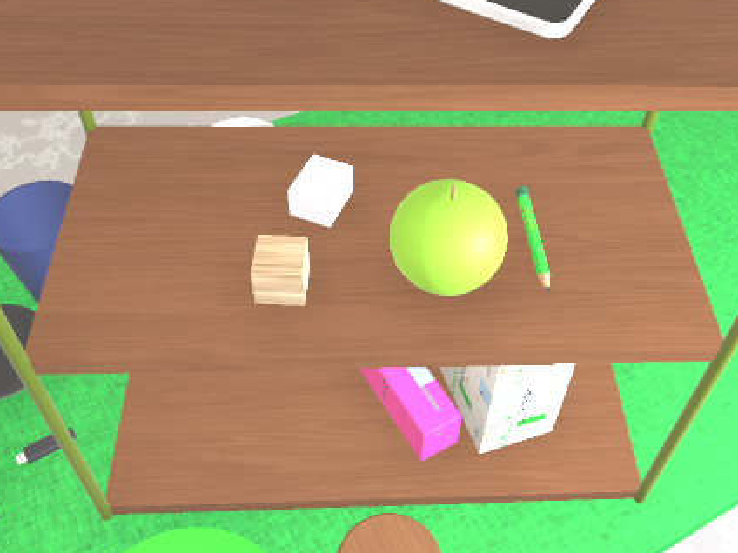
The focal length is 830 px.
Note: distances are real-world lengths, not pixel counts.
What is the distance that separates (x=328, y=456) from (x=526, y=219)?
0.264 metres

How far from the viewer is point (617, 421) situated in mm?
713

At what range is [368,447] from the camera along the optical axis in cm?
69.7

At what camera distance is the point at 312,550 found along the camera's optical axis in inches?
25.79

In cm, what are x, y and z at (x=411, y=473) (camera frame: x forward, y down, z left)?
(68.2, 16.2, -3.5)

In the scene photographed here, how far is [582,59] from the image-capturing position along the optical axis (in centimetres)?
36.8

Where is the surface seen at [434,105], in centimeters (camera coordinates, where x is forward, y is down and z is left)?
(36.3, -7.5, -2.9)

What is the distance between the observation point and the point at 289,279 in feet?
1.690

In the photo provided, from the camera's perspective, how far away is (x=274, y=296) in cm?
52.9

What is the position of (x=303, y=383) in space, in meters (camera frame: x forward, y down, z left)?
(0.737, 0.094, 0.057)

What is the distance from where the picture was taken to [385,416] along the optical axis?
28.19 inches

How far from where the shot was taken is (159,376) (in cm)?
74.2

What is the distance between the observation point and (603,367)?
29.46 inches
